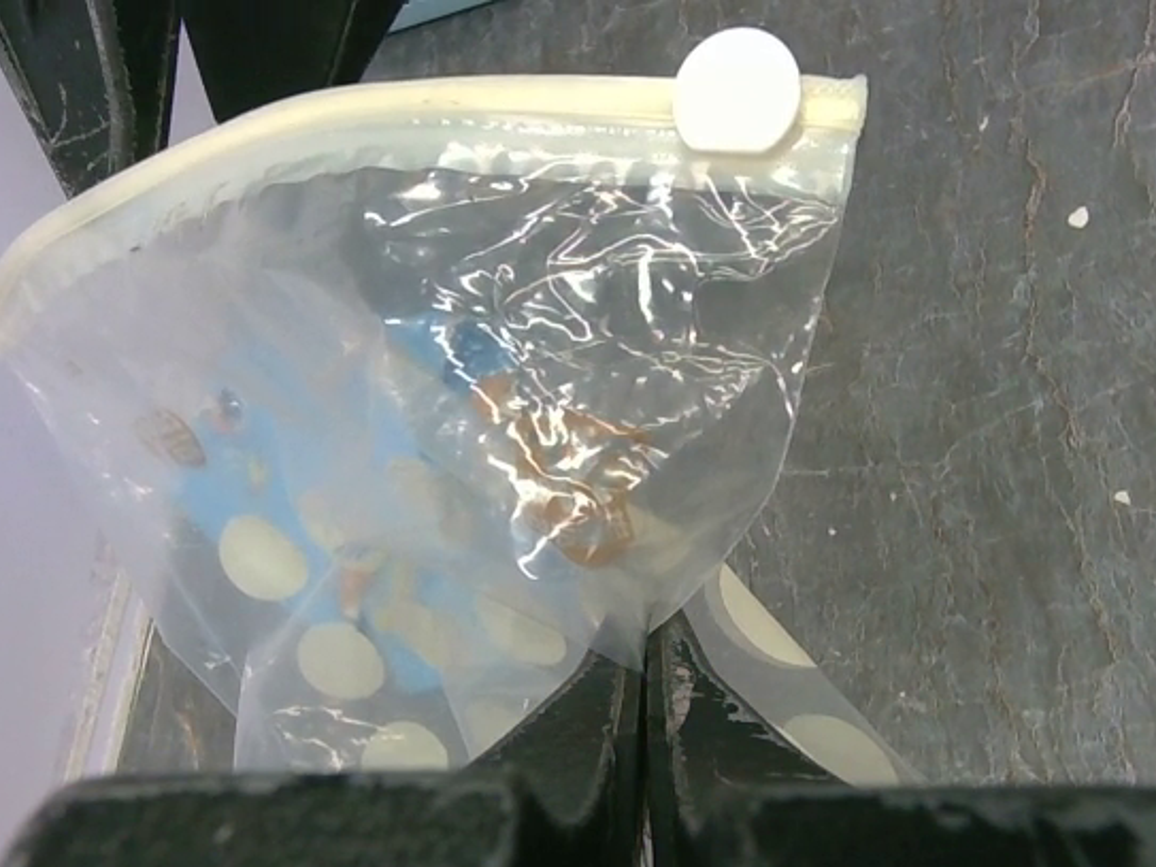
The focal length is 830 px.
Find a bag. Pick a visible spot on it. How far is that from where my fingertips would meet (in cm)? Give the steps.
Where the fingertips would meet: pixel (647, 617), depth ≈ 14.9 cm
Bag: pixel (414, 373), depth ≈ 12.7 cm
Forward = object depth − fingertip depth = 12.7 − 14.9 = -2.2 cm
Right of the fingertips ≈ -3.5 cm
Down from the fingertips ≈ -4.0 cm
Straight-line distance = √(forward² + right² + down²) = √((-2.2)² + (-3.5)² + (-4.0)²) = 5.8 cm
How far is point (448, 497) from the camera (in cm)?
13.3
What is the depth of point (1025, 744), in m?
0.26
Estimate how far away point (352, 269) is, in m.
0.12
